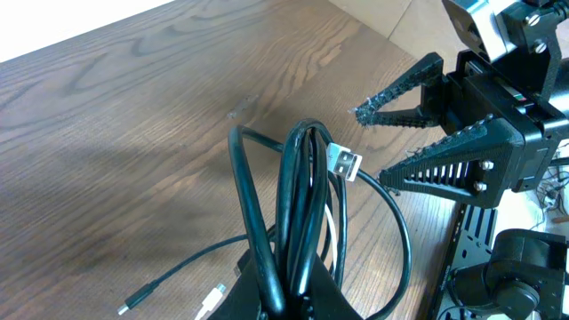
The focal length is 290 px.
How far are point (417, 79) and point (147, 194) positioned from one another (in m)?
0.358

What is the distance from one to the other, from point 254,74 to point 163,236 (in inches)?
14.11

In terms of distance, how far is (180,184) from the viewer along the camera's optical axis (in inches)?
16.44

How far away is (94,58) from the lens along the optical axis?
1.623 ft

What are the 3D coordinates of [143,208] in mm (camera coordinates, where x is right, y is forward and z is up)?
(-192, 385, -65)

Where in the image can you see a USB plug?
[345, 161]

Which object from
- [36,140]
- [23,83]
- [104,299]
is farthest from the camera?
[23,83]

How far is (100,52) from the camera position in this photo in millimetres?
506

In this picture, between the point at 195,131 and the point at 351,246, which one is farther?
the point at 195,131

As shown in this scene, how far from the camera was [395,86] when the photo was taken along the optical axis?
0.236 metres

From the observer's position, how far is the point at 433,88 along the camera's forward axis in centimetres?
23.8

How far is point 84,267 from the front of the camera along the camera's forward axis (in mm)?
332

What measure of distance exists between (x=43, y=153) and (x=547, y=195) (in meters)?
2.717

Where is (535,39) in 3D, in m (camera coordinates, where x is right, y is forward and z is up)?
(0.133, 0.152, 0.064)

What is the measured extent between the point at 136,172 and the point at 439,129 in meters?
0.624

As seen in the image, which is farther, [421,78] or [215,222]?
[215,222]

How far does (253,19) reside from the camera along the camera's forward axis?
0.685 m

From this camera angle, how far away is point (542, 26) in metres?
0.147
